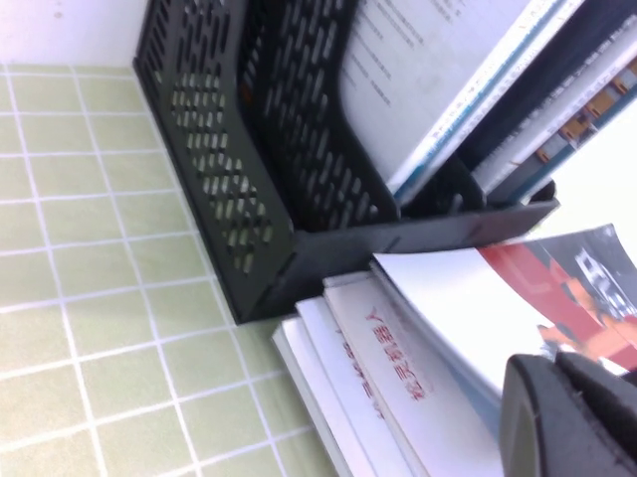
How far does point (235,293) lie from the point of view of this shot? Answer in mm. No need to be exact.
406
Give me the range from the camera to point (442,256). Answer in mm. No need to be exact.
448
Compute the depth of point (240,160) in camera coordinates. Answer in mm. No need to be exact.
386
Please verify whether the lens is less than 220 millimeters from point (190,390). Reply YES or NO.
NO
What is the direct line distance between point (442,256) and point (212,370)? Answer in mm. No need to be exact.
185
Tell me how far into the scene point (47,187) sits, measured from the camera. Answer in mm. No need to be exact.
419
